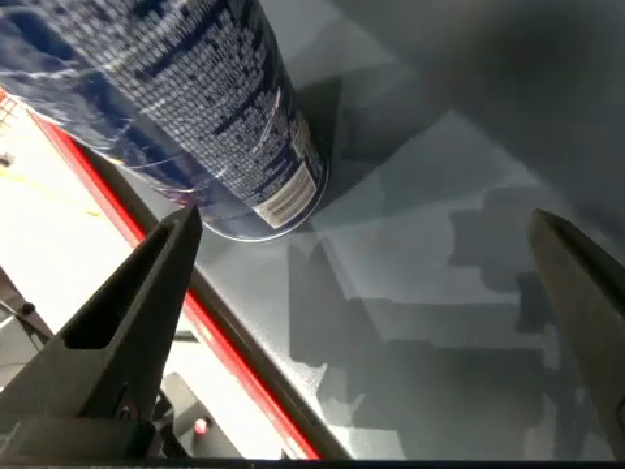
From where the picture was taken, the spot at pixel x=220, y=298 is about 20.4cm away.
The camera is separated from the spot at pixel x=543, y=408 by 17.7cm.
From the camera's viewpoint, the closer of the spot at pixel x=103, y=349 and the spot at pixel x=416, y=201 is the spot at pixel x=103, y=349.
